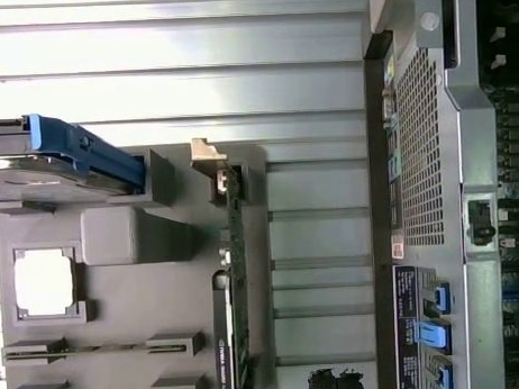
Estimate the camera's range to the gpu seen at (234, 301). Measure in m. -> 0.28 meters
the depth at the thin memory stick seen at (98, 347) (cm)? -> 35 centimeters
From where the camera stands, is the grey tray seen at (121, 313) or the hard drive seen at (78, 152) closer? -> the hard drive
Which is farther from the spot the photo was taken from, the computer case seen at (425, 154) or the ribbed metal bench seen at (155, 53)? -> the ribbed metal bench
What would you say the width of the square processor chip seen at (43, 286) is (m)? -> 0.05 meters
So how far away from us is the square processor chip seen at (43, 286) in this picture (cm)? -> 34 centimeters
